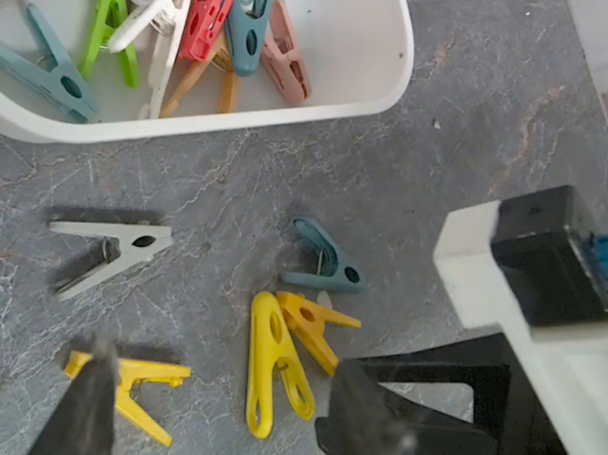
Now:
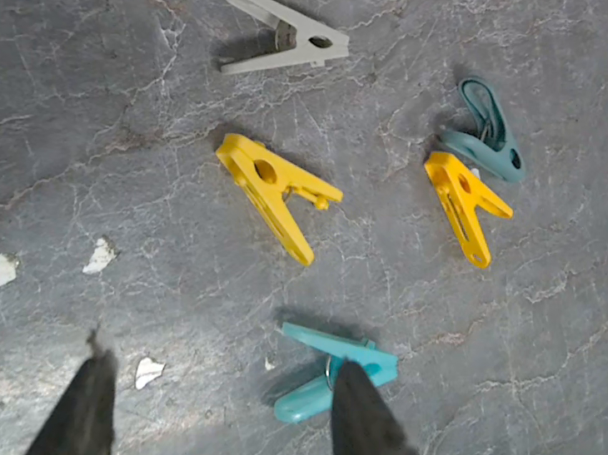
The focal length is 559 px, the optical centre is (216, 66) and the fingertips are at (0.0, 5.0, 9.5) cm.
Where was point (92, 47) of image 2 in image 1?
out of view
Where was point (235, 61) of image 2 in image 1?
[69, 283]
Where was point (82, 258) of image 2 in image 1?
out of view
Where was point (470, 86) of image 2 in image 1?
[298, 223]
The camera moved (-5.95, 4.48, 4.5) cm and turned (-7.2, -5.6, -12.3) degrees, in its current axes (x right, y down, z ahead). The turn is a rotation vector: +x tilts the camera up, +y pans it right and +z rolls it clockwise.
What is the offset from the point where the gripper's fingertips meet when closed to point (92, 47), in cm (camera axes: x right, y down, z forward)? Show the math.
In image 1: out of view, so can't triangulate
Estimated depth ≈ 18.2 cm
Right of the camera = (x - centre x) × depth / focal length = (92 - 216) × 18.2 / 559 = -4.0 cm
Down from the camera = (y - centre y) × depth / focal length = (47 - 66) × 18.2 / 559 = -0.6 cm
From the fingertips = (right, down, depth) - fingertips = (-4.0, -0.6, 18.2) - (0.0, 5.0, 9.5) = (-4.0, -5.6, 8.7) cm
If I closed now, would that point be between the fingertips? no
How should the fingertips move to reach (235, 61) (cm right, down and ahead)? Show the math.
In image 1: (69, 283)
Lens distortion: small
With the camera's turn undone = (69, 283) rotated by (7.2, 5.6, 12.3) degrees = (97, 174)
Shift in x = 97 - 235 = -138 px
Pixels from centre = 97 - 216 = -119 px
Depth = (focal length × move right - pixels from centre × move ahead) / shift = (559 × (-5.95) - (-119) × 4.5) / (-138) = (-3326.05 - (-535.5)) / (-138) = -2790.55 / (-138) = 20.2 cm
Right of the camera = (x - centre x) × depth / focal length = (235 - 216) × 20.2 / 559 = 0.7 cm
Down from the camera = (y - centre y) × depth / focal length = (61 - 66) × 20.2 / 559 = -0.2 cm
From the fingertips = (right, down, depth) - fingertips = (0.7, -0.2, 20.2) - (0.0, 5.0, 9.5) = (0.7, -5.2, 10.7) cm
If I closed now, would that point be between the fingertips? no
